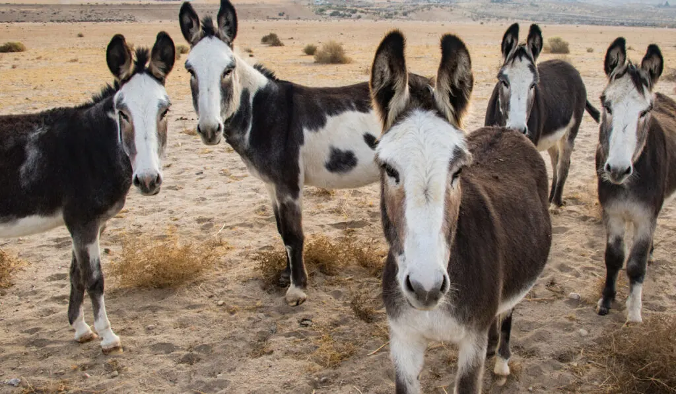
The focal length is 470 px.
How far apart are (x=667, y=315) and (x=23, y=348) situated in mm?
5609

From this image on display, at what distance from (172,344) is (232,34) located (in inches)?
124

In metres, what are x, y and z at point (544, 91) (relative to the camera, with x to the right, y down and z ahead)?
(3.04, -1.55, 6.91)

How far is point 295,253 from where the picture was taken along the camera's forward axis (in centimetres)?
509

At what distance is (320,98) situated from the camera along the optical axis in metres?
5.35

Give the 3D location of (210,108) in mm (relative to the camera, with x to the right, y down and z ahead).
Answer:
(-1196, -832, 4426)

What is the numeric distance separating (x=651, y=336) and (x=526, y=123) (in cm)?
313

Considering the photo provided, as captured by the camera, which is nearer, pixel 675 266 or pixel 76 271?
pixel 76 271

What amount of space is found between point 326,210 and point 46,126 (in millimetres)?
3856

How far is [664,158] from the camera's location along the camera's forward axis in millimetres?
4387

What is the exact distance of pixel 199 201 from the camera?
724 cm

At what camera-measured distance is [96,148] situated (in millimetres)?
4129

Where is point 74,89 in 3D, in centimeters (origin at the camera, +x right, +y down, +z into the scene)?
(-764, -312, 1366)

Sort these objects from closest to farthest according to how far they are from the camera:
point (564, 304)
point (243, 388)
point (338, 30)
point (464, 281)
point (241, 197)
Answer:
point (464, 281), point (243, 388), point (564, 304), point (241, 197), point (338, 30)

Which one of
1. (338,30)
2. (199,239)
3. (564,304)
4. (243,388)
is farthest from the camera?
(338,30)

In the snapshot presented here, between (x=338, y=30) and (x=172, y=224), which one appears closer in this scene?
(x=172, y=224)

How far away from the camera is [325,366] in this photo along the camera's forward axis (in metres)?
4.02

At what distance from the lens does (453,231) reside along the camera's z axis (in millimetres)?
2494

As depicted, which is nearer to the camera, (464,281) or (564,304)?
(464,281)

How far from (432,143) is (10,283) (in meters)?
5.04

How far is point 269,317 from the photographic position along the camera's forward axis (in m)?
4.78

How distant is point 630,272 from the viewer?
4.43 meters

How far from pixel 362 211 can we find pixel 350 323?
8.66 feet
